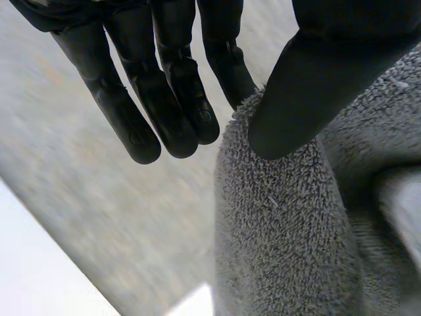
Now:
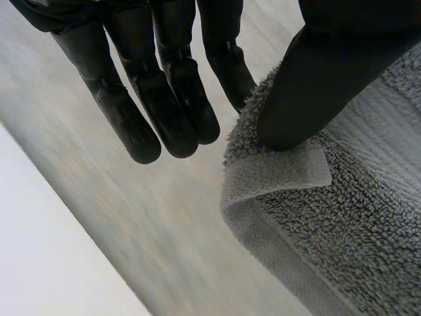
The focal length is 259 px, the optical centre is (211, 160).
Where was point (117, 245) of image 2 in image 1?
[23, 183]
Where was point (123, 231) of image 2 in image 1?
[31, 170]
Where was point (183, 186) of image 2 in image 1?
[91, 132]
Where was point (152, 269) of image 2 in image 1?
[58, 205]
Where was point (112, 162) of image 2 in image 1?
[19, 103]
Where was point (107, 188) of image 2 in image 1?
[13, 128]
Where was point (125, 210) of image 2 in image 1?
[33, 151]
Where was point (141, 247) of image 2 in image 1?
[48, 186]
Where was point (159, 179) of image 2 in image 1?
[68, 123]
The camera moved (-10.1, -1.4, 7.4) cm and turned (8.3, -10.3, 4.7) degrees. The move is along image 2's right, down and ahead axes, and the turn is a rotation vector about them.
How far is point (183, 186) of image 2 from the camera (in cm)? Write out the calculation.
In image 1: (91, 132)
Lens distortion: small
Corrected for the turn = (91, 132) rotated by (-8.3, 10.3, -4.7) degrees = (144, 178)
Parallax in x = 144 − 183 = -39 px
Pixels from centre = 144 − 211 = -67 px
Depth = (focal length × move right − pixels from centre × move ahead) / parallax = (259 × (-10.1) − (-67) × 7.4) / (-39) = (-2615.9 − (-495.8)) / (-39) = -2120.1 / (-39) = 54.4 cm
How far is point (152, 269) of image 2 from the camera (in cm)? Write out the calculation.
In image 1: (58, 205)
Lens distortion: small
Corrected for the turn = (58, 205) rotated by (-8.3, 10.3, -4.7) degrees = (116, 250)
Parallax in x = 116 − 152 = -36 px
Pixels from centre = 116 − 211 = -95 px
Depth = (focal length × move right − pixels from centre × move ahead) / parallax = (259 × (-10.1) − (-95) × 7.4) / (-36) = (-2615.9 − (-703)) / (-36) = -1912.9 / (-36) = 53.1 cm
